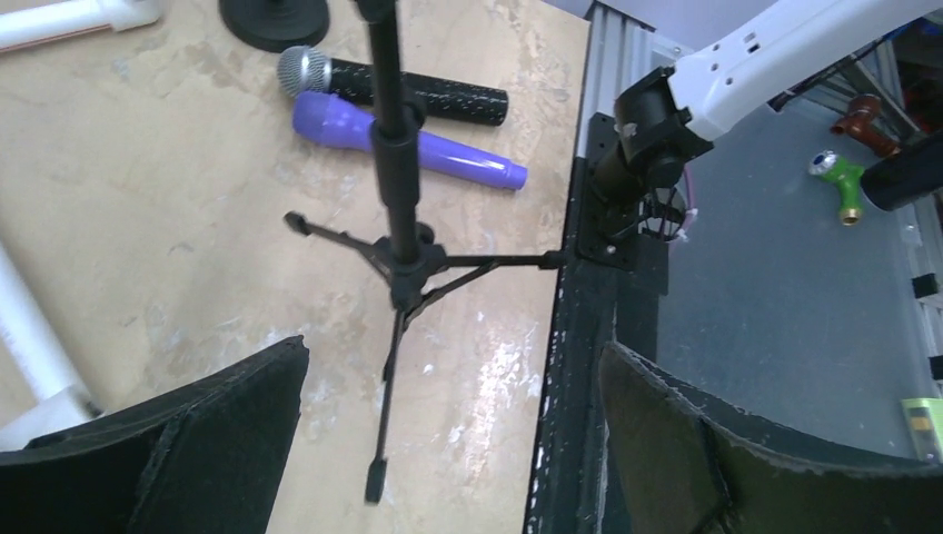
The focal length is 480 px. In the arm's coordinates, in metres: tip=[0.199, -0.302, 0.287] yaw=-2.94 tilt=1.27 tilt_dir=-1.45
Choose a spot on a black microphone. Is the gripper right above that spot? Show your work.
Black microphone: pixel (316, 72)
Going straight down, the gripper lands at: (381, 431)
Error right in the picture ≈ -0.091 m
Error up in the picture ≈ 0.312 m
Picture right, in the arm's axes = (cos(yaw), sin(yaw)) = (cos(-2.94), sin(-2.94)) = (-0.980, -0.200)
Picture up, in the arm's axes = (-sin(yaw), cos(yaw)) = (0.200, -0.980)
Move = error right × picture right + error up × picture up = -0.091 × (-0.980, -0.200) + 0.312 × (0.200, -0.980) = (0.152, -0.288) m
Goal = tip + move = (0.199, -0.302) + (0.152, -0.288) = (0.351, -0.590) m
Length of the move = √(0.152² + (-0.288)²) = 0.326 m
Lined up (within 0.02 m)? 0.326 ≥ 0.02, so no
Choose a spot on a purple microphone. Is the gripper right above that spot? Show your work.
Purple microphone: pixel (328, 121)
Going straight down, the gripper lands at: (381, 431)
Error right in the picture ≈ -0.074 m
Error up in the picture ≈ 0.261 m
Picture right, in the arm's axes = (cos(yaw), sin(yaw)) = (cos(-2.94), sin(-2.94)) = (-0.980, -0.200)
Picture up, in the arm's axes = (-sin(yaw), cos(yaw)) = (0.200, -0.980)
Move = error right × picture right + error up × picture up = -0.074 × (-0.980, -0.200) + 0.261 × (0.200, -0.980) = (0.125, -0.241) m
Goal = tip + move = (0.199, -0.302) + (0.125, -0.241) = (0.324, -0.543) m
Length of the move = √(0.125² + (-0.241)²) = 0.271 m
Lined up (within 0.02 m)? 0.271 ≥ 0.02, so no
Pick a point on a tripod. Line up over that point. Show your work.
Tripod: pixel (404, 256)
Going straight down, the gripper lands at: (381, 431)
Error right in the picture ≈ -0.010 m (measured in the arm's xy plane; from this camera angle, the point appears right of the landing spot)
Error up in the picture ≈ 0.067 m
Picture right, in the arm's axes = (cos(yaw), sin(yaw)) = (cos(-2.94), sin(-2.94)) = (-0.980, -0.200)
Picture up, in the arm's axes = (-sin(yaw), cos(yaw)) = (0.200, -0.980)
Move = error right × picture right + error up × picture up = -0.010 × (-0.980, -0.200) + 0.067 × (0.200, -0.980) = (0.023, -0.064) m
Goal = tip + move = (0.199, -0.302) + (0.023, -0.064) = (0.222, -0.366) m
Length of the move = √(0.023² + (-0.064)²) = 0.068 m
Lined up before moving (within 0.02 m)? 0.068 ≥ 0.02, so no
